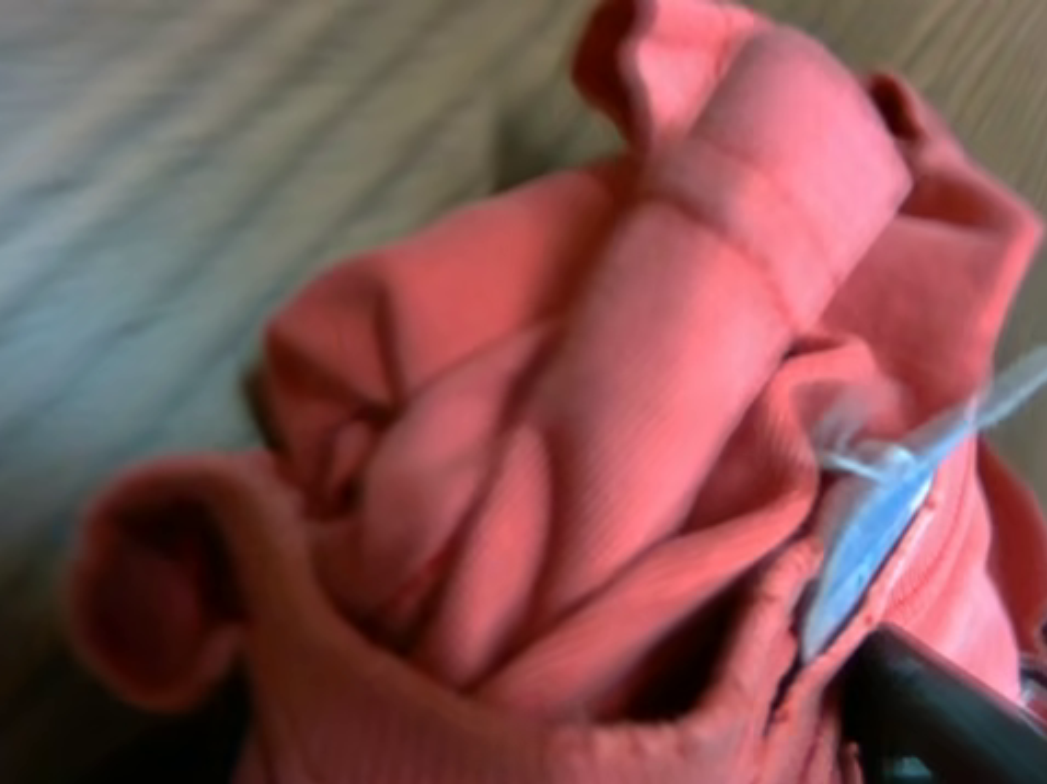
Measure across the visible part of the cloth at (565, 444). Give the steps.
True size: about 7.9 cm
Opposite edges: (374, 253), (833, 711)
Size in pixels = sqrt((833 - 374)^2 + (711 - 253)^2) = 648 px
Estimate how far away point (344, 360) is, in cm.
8.8
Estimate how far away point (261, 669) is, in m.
0.071
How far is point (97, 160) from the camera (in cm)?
8.9
